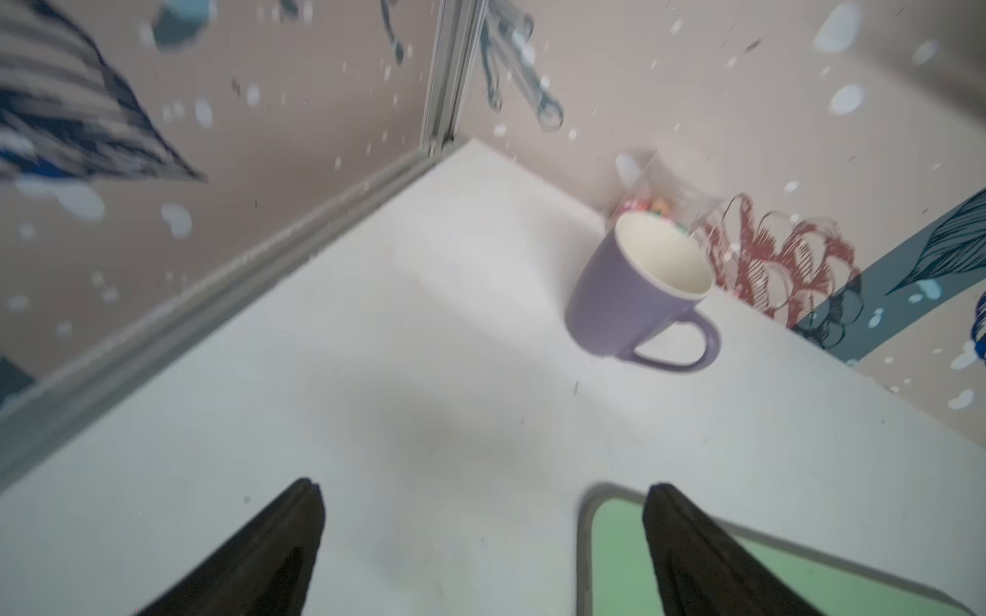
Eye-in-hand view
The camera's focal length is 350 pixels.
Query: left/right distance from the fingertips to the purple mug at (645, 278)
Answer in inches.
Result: right 4.2 inches
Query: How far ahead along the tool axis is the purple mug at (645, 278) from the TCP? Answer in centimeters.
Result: 15.3 centimeters
